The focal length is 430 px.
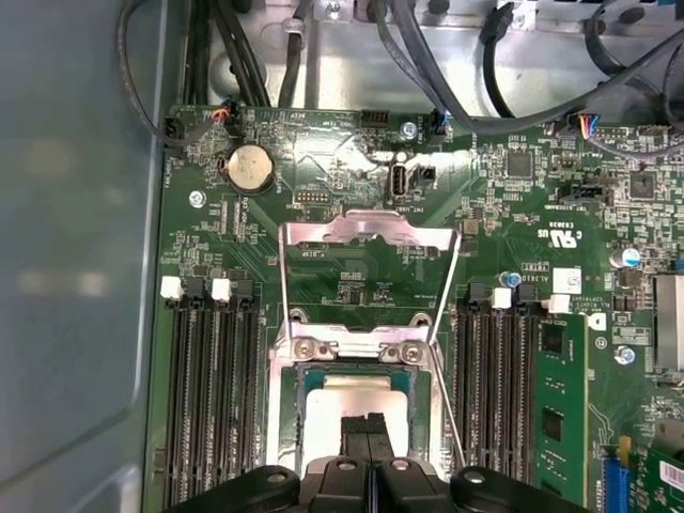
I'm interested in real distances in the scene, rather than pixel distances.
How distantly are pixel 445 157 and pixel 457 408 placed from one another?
0.112 metres

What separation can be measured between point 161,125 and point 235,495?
0.514ft

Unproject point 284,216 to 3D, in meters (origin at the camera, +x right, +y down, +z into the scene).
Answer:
(-0.025, -0.020, 0.191)

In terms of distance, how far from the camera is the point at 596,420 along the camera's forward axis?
0.187 meters

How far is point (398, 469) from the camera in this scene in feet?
0.350

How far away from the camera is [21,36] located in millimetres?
106

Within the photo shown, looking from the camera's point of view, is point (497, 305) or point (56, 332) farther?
point (497, 305)

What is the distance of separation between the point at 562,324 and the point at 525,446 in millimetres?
57

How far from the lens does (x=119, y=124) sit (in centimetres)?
15.6

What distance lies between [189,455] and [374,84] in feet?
0.629

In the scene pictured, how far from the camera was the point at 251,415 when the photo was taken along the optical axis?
7.17 inches

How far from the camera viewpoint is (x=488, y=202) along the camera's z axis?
19.3cm

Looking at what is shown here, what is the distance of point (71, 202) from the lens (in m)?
0.129

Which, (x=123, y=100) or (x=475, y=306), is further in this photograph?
(x=475, y=306)

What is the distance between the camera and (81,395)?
13.8cm

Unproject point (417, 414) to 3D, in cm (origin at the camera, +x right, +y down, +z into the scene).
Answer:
(3.4, 6.6, 18.3)

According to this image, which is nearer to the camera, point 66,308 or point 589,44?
point 66,308

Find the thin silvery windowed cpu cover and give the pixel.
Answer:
[369, 228]
